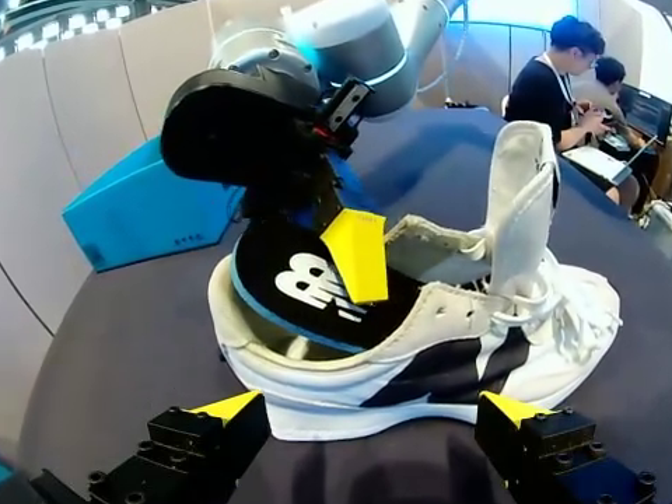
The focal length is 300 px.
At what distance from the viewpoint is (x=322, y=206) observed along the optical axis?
0.465 ft

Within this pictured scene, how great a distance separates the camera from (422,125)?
0.70m

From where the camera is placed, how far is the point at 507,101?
1.09m

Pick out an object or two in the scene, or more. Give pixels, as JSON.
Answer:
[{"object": "tongue", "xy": [524, 193]}]

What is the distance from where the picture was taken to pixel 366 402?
13.9 centimetres

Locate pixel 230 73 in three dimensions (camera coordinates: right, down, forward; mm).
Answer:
(-64, -104, 142)

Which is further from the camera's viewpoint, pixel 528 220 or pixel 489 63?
pixel 489 63

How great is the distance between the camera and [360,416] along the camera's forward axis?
0.16m

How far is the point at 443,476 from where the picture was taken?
0.14m

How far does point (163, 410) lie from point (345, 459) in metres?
0.17

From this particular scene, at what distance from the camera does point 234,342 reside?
135 millimetres

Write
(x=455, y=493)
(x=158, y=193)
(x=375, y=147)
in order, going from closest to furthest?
(x=455, y=493) → (x=158, y=193) → (x=375, y=147)

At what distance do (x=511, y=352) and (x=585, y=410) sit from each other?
106 mm

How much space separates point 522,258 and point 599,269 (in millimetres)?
253

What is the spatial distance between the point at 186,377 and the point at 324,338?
19.2 centimetres

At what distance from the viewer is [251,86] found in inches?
5.66

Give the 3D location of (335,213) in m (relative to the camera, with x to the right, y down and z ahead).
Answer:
(0.000, -0.017, 0.134)

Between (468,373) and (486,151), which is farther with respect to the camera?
(486,151)
